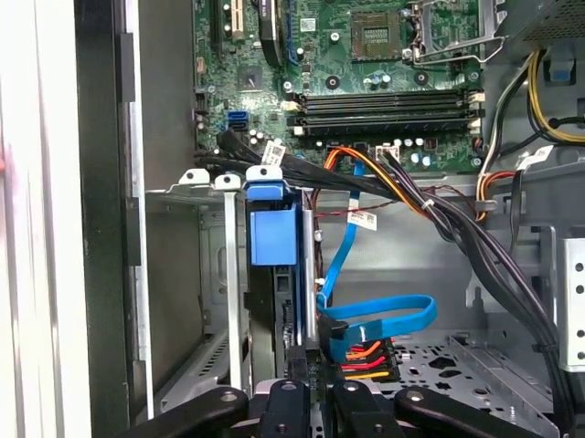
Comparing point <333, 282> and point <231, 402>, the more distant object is point <333, 282>.
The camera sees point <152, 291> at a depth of 21.7cm.
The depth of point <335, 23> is 31.1cm.
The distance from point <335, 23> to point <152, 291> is 26.4cm.
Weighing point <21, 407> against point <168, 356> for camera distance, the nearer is point <168, 356>.
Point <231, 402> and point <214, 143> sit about 25.2cm from each other.
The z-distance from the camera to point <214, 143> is 31.7cm.
